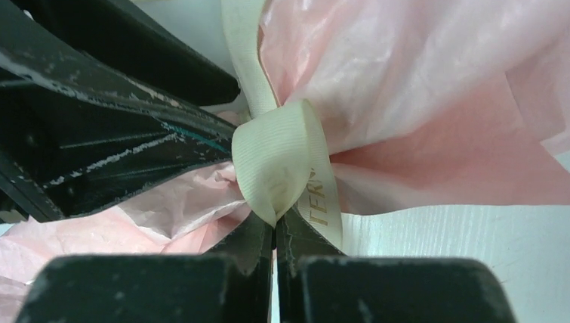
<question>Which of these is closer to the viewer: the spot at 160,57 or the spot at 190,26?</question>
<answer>spot at 160,57</answer>
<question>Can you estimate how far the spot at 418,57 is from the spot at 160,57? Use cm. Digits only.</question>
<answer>11.4</answer>
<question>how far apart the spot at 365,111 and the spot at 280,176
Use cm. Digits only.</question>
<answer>6.6</answer>
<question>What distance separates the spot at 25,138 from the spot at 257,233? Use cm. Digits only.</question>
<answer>7.9</answer>
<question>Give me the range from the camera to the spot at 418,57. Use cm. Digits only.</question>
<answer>14.3</answer>
